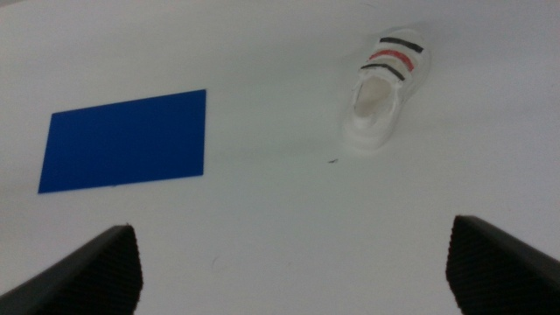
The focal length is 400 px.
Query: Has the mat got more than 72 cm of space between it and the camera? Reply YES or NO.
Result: NO
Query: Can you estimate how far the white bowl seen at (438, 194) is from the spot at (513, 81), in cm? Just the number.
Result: not visible
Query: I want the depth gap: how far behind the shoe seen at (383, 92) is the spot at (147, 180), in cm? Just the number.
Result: 6.2
